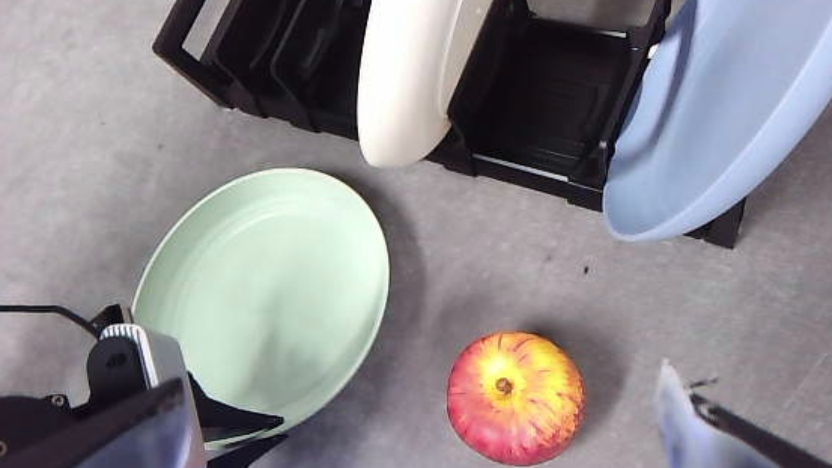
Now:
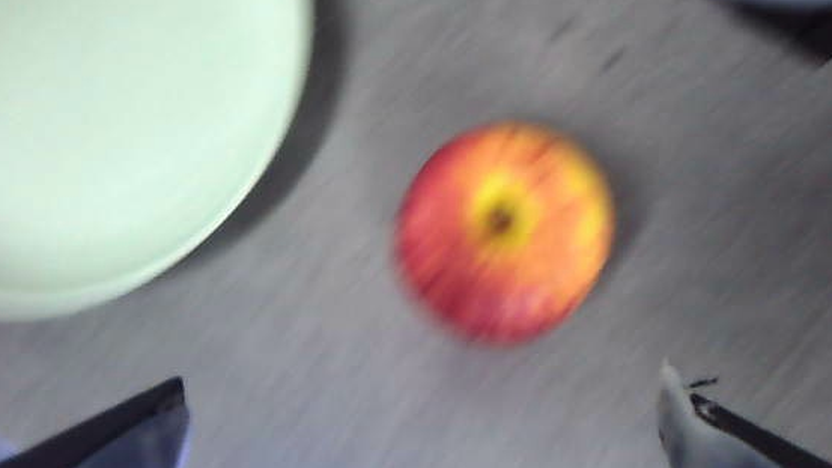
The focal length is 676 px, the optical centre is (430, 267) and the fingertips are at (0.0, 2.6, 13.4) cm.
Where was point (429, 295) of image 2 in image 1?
[468, 436]
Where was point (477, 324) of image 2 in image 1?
[499, 450]
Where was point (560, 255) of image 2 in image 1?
[542, 401]
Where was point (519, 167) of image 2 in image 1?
[508, 353]
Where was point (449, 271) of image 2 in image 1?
[476, 420]
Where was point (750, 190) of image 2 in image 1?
[699, 340]
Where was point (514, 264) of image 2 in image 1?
[516, 410]
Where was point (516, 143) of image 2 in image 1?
[505, 339]
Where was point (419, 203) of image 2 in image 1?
[455, 382]
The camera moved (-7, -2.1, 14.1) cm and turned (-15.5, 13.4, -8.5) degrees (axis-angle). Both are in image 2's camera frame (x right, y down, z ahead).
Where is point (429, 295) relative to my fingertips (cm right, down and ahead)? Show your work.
Same point in image 1: (468, 436)
Lens distortion: small
With the camera's turn undone = (468, 436) rotated by (15.5, -13.4, 8.5) degrees = (298, 243)
Disparity in x = 298 − 429 = -131 px
Pixels from centre = 298 − 430 = -132 px
Depth = (focal length × move right − pixels from centre × move ahead) ÷ disparity = (676 × (-7) − (-132) × 14.1) ÷ (-131) = (-4732 − (-1861.2)) ÷ (-131) = -2870.8 ÷ (-131) = 21.9 cm
Right of the camera = (x − centre x) × depth ÷ focal length = (429 − 430) × 21.9 ÷ 676 = 0.0 cm
Down from the camera = (y − centre y) × depth ÷ focal length = (295 − 267) × 21.9 ÷ 676 = 0.9 cm
From the fingertips = (right, down, depth) − fingertips = (0.0, 0.9, 21.9) − (0.0, 2.6, 13.4) = (0.0, -1.7, 8.5) cm
Would the fingertips close on that exact spot? no
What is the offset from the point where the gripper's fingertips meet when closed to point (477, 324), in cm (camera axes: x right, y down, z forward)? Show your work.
Same point in image 1: (499, 450)
Lens distortion: small
With the camera's turn undone = (499, 450) rotated by (15.5, -13.4, 8.5) degrees = (326, 260)
Disparity in x = 326 − 477 = -151 px
Pixels from centre = 326 − 430 = -104 px
Depth = (focal length × move right − pixels from centre × move ahead) ÷ disparity = (676 × (-7) − (-104) × 14.1) ÷ (-151) = (-4732 − (-1466.4)) ÷ (-151) = -3265.6 ÷ (-151) = 21.6 cm
Right of the camera = (x − centre x) × depth ÷ focal length = (477 − 430) × 21.6 ÷ 676 = 1.5 cm
Down from the camera = (y − centre y) × depth ÷ focal length = (324 − 267) × 21.6 ÷ 676 = 1.8 cm
From the fingertips = (right, down, depth) − fingertips = (1.5, 1.8, 21.6) − (0.0, 2.6, 13.4) = (1.5, -0.8, 8.2) cm
Would the fingertips close on that exact spot? no
